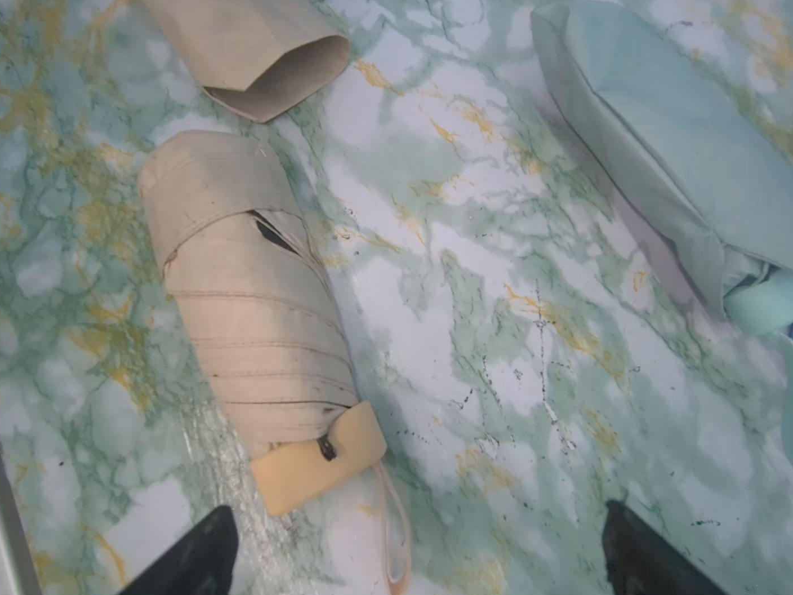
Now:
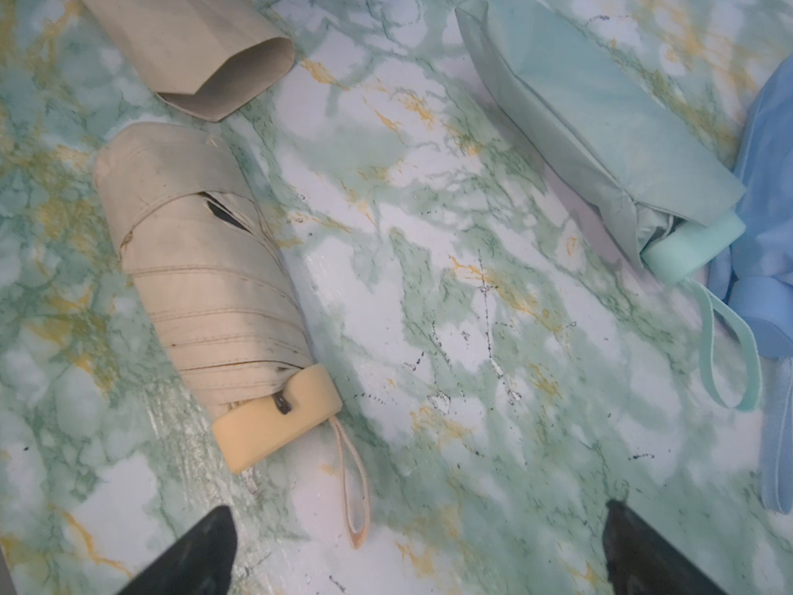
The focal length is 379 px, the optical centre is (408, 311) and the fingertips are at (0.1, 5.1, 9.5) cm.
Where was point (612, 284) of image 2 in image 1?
[681, 326]
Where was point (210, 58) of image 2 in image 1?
[263, 53]
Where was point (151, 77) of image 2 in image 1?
[200, 70]
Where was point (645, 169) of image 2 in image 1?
[739, 208]
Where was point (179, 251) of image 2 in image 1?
[226, 276]
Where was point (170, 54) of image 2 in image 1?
[222, 46]
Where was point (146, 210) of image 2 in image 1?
[192, 228]
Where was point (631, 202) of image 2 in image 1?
[719, 244]
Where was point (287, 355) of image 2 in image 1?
[333, 393]
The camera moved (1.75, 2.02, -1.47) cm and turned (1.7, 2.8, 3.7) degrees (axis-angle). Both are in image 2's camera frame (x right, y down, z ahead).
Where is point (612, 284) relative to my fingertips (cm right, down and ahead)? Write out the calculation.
In image 1: (681, 326)
Lens distortion: small
Corrected for the turn = (681, 326) rotated by (-1.7, -2.8, -3.7) degrees = (655, 320)
Shift in x = 655 - 612 = 43 px
Pixels from centre = 655 - 408 = 247 px
Depth = (focal length · move right - pixels from centre · move ahead) / shift = (379 · 1.75 - 247 · (-1.47)) / 43 = (663.25 - (-363.09)) / 43 = 1026.34 / 43 = 23.9 cm
Right of the camera ≈ 12.7 cm
Down from the camera ≈ -1.6 cm
From the fingertips = (right, down, depth) - fingertips = (12.7, -1.6, 23.9) - (0.1, 5.1, 9.5) = (12.6, -6.7, 14.4) cm
Between the fingers? no
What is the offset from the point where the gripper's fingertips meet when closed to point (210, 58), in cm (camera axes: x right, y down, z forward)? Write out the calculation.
In image 1: (263, 53)
Lens distortion: small
Corrected for the turn = (263, 53) rotated by (-1.7, -2.8, -3.7) degrees = (228, 74)
Shift in x = 228 - 210 = 18 px
Pixels from centre = 228 - 408 = -180 px
Depth = (focal length · move right - pixels from centre · move ahead) / shift = (379 · 1.75 - (-180) · (-1.47)) / 18 = (663.25 - 264.6) / 18 = 398.65 / 18 = 22.1 cm
Right of the camera ≈ -11.7 cm
Down from the camera ≈ -13.8 cm
From the fingertips = (right, down, depth) - fingertips = (-11.7, -13.8, 22.1) - (0.1, 5.1, 9.5) = (-11.8, -18.9, 12.6) cm
Between the fingers? no
